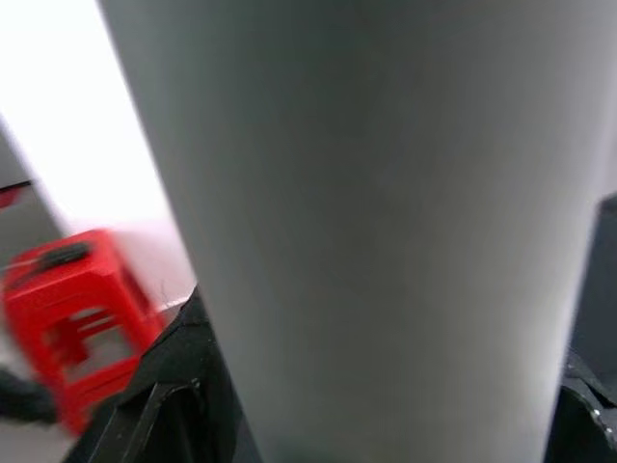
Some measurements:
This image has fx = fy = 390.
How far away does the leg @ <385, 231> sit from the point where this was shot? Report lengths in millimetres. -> Roughly 44 mm
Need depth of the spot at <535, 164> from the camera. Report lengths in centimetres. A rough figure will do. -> Roughly 4 cm
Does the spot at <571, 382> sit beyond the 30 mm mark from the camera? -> Yes
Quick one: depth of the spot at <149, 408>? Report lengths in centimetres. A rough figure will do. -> Roughly 6 cm
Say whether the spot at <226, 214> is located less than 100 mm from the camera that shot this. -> Yes
